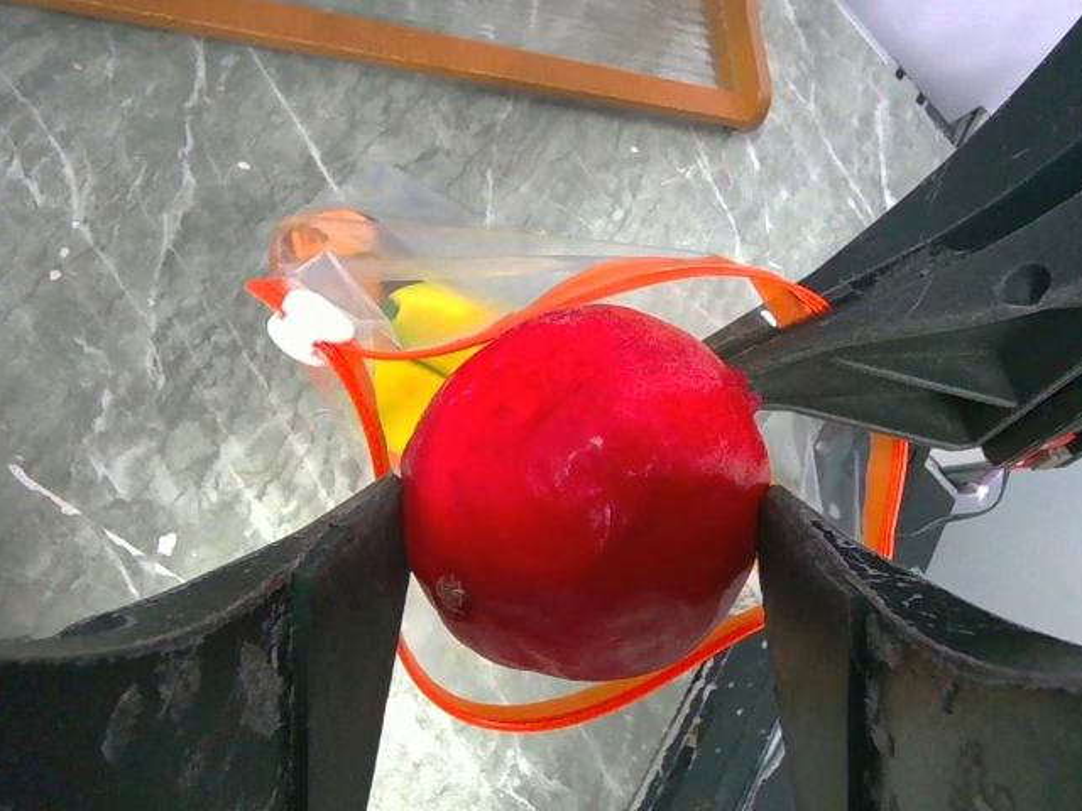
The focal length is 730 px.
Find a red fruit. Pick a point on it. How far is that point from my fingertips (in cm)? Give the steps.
Where the fingertips would meet: pixel (588, 496), depth ≈ 14.9 cm
Red fruit: pixel (587, 463), depth ≈ 11.7 cm
Forward = object depth - fingertip depth = 11.7 - 14.9 = -3.2 cm
Right of the fingertips ≈ 0.1 cm
Down from the fingertips ≈ -0.9 cm
Distance = √(forward² + right² + down²) = √((-3.2)² + 0.1² + (-0.9)²) = 3.3 cm
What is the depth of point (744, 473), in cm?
13.0
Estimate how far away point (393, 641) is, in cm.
12.3
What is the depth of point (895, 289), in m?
0.157
